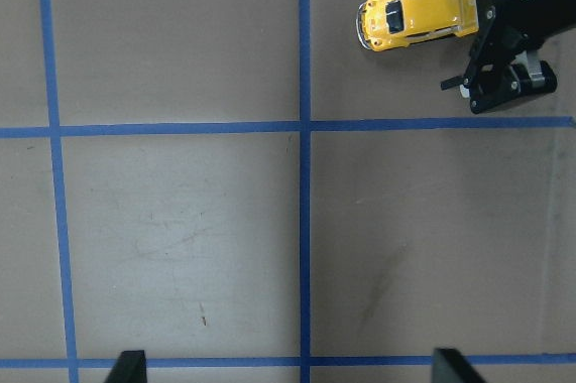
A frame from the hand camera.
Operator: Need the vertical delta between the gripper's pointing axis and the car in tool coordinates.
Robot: Up by 7.2 inches.
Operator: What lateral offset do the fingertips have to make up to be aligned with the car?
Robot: Right by 5.2 inches.
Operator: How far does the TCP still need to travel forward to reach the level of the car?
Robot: 9.9 inches.
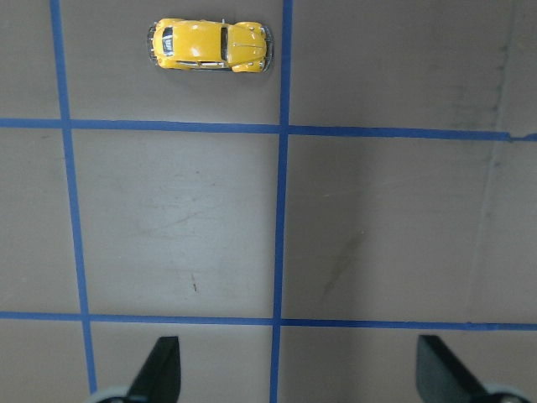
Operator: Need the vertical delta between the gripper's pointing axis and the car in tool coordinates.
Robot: Up by 7.4 inches.
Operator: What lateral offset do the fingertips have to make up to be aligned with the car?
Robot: Left by 3.9 inches.
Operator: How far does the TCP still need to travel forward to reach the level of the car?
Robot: 9.2 inches.
